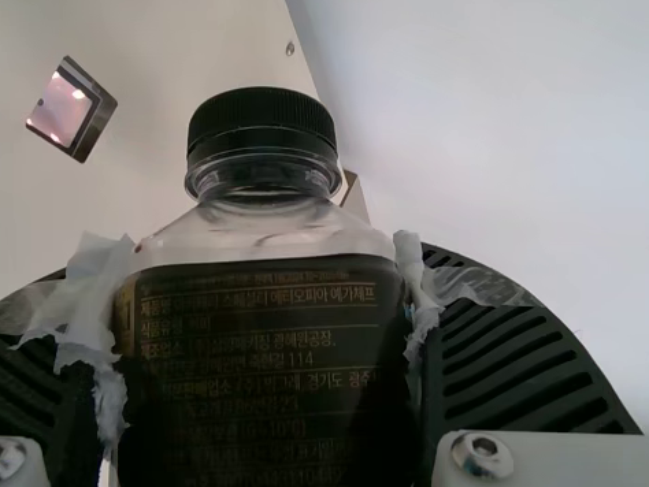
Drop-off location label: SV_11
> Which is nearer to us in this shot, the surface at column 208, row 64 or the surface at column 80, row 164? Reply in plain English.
From the camera's viewpoint, the closer of the surface at column 208, row 64 and the surface at column 80, row 164 is the surface at column 80, row 164.
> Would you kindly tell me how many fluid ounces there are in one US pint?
There are 16 US fluid ounces in one US pint.
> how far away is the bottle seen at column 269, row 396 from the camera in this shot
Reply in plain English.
As far as I can tell, the bottle seen at column 269, row 396 is 93 millimeters from the camera.
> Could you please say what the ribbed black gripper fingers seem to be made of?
Flexible rubber or plastic
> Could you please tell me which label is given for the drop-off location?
The drop-off location is labelled SV_11.
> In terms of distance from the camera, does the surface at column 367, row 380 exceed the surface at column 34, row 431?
Yes.
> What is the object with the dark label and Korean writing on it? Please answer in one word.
Bottle
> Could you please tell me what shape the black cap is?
The black cap is round, like a short cylinder.
